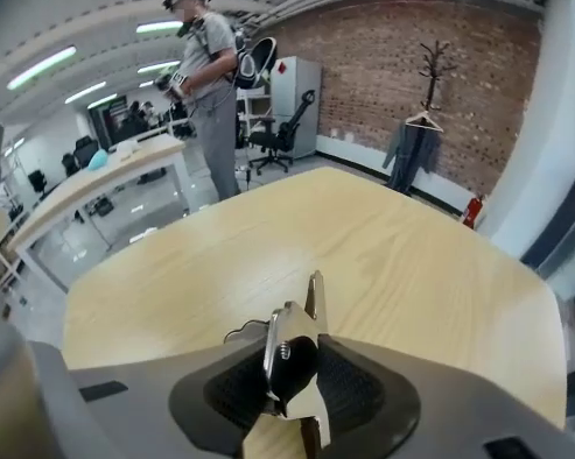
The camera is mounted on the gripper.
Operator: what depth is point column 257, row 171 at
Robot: 232.2 centimeters
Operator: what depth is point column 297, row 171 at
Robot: 239.4 centimeters
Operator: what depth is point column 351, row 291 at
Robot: 17.5 centimeters
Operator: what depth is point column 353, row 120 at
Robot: 225.4 centimeters
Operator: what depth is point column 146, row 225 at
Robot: 159.9 centimeters
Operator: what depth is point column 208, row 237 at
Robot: 25.4 centimeters
